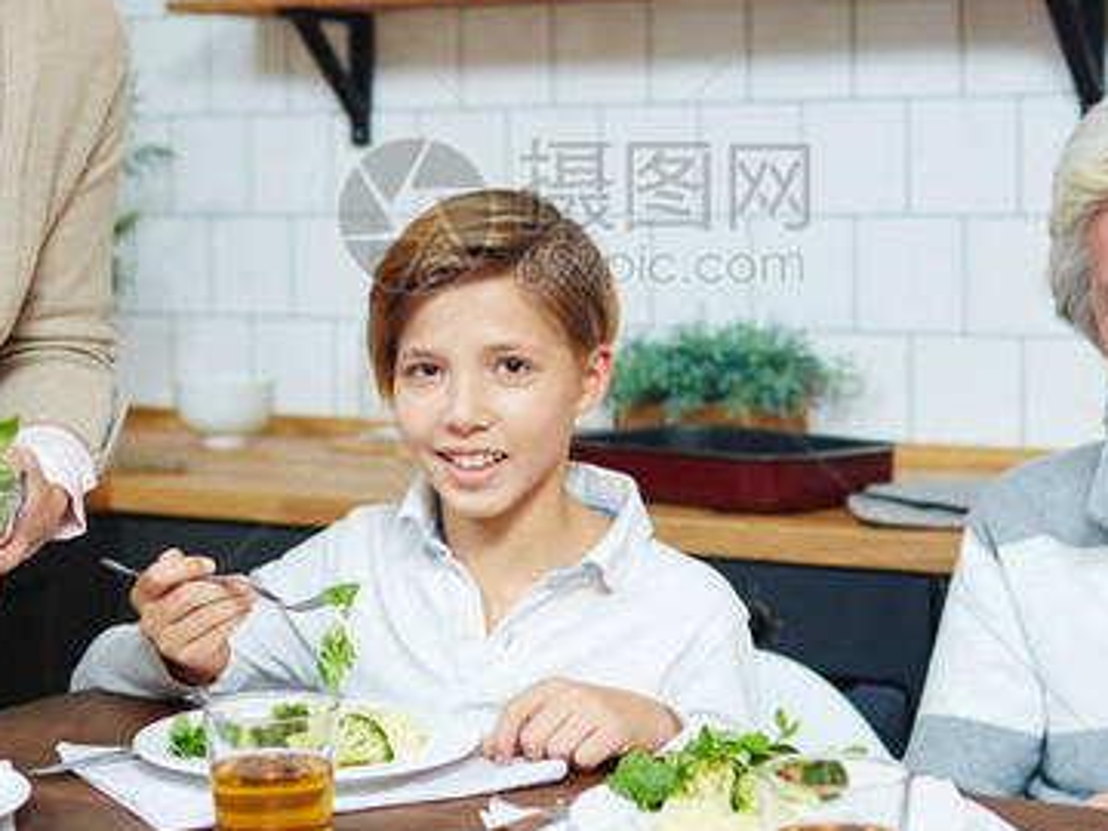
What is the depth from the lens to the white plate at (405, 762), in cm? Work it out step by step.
Edge pixels: (132, 751), (478, 742)
Actual size parallel to the image plane ≈ 24.7 cm
Size in the image = √((478 − 132)² + (751 − 742)²) = 346 px
Focal length ≈ 2230 px
Distance from the camera = focal length × actual size / size in the image = 2230 × 24.7 / 346 = 159.2 cm
